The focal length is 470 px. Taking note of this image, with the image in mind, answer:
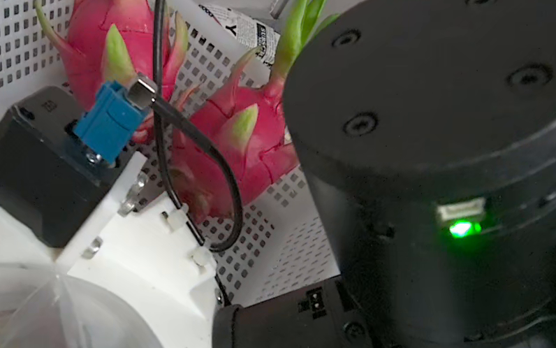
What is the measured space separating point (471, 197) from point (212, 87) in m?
0.428

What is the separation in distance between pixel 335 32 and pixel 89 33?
33.2cm

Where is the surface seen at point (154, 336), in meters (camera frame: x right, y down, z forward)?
(-0.035, 0.043, 0.126)

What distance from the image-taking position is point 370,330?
13.4 centimetres

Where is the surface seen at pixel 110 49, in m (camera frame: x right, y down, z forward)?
(-0.134, -0.091, 0.367)

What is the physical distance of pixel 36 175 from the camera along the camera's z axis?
0.115 meters

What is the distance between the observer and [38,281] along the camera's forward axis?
0.124m

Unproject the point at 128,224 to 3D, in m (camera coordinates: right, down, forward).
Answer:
(-0.044, 0.014, 0.132)

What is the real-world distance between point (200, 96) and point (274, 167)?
0.121 meters

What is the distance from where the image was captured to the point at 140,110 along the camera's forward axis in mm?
124

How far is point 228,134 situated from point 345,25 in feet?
0.949

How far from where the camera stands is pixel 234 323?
149 mm

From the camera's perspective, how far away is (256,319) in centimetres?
14.7

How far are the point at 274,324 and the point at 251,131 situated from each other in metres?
0.268

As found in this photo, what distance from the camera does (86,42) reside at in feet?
1.257

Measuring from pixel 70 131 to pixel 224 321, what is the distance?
0.072 meters

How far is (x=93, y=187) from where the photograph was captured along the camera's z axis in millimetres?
117

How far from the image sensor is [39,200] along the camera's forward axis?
11.7 cm
